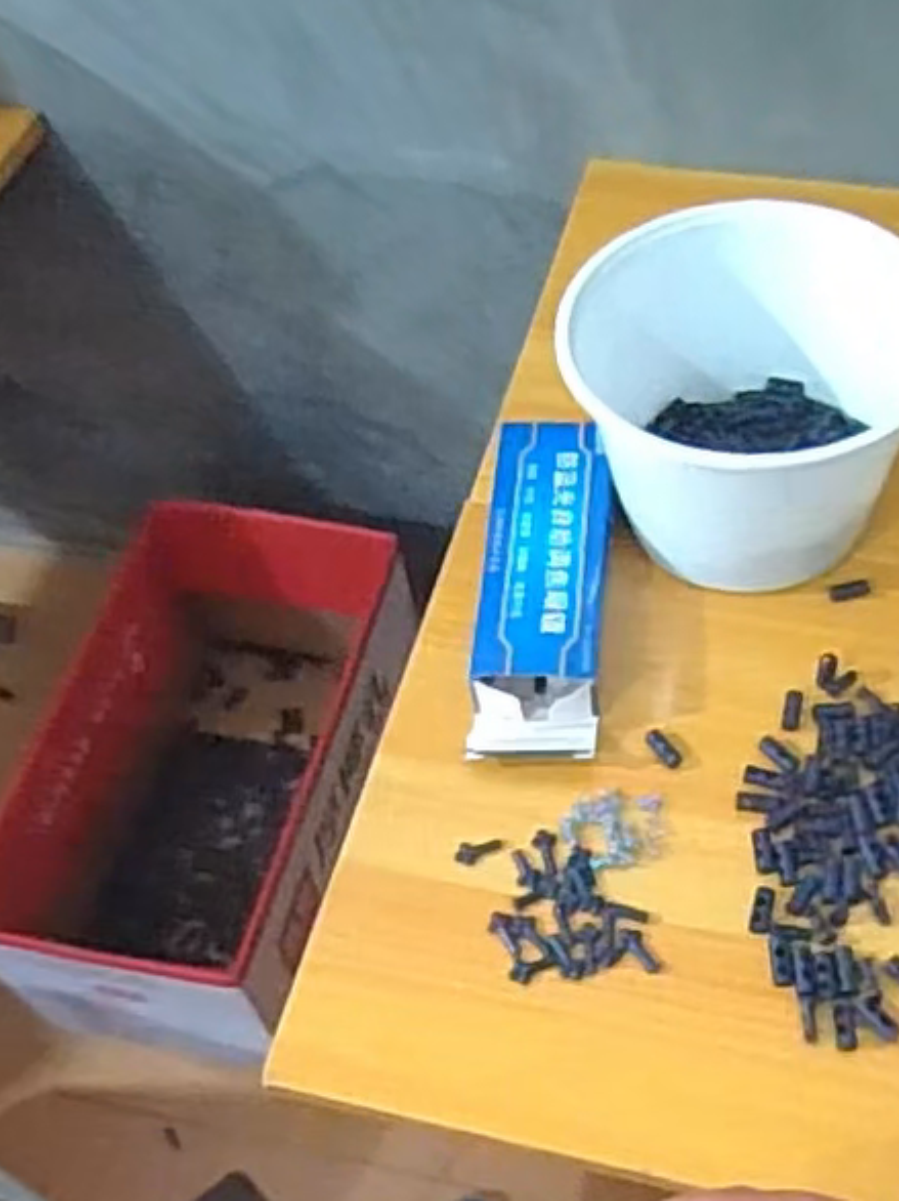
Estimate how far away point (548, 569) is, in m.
0.581
